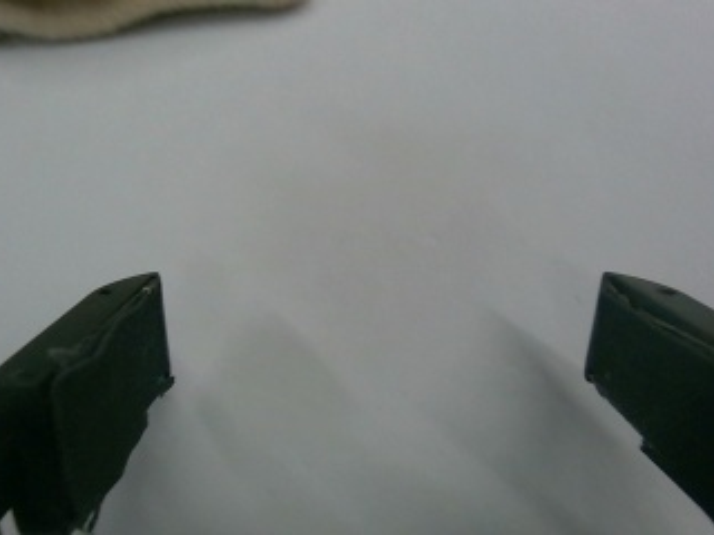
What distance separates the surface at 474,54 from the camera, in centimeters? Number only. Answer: 16.7
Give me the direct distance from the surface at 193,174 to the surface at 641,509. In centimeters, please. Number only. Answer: 13.6
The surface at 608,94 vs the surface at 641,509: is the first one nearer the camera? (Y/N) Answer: N
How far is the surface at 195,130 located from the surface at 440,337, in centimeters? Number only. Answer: 9.7
